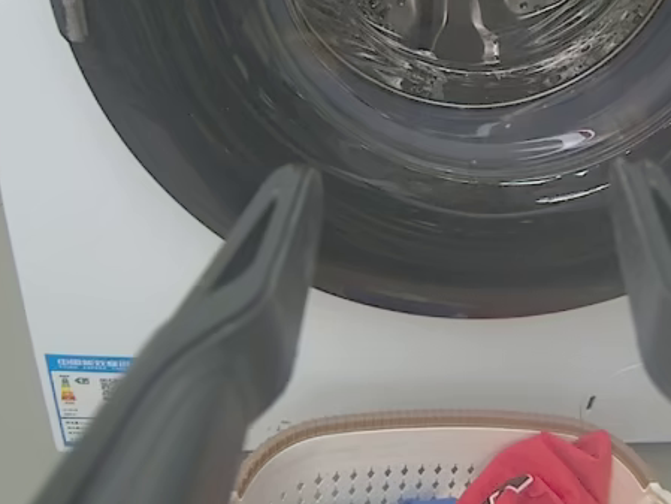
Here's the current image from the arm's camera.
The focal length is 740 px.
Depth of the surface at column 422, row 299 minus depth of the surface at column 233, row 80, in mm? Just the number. 71
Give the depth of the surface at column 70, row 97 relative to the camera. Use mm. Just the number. 472
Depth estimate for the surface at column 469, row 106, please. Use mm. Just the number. 508
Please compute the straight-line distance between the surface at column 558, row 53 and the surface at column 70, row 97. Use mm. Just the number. 310
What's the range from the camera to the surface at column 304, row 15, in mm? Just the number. 456
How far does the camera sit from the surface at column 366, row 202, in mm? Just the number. 491
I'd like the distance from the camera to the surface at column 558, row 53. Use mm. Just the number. 479
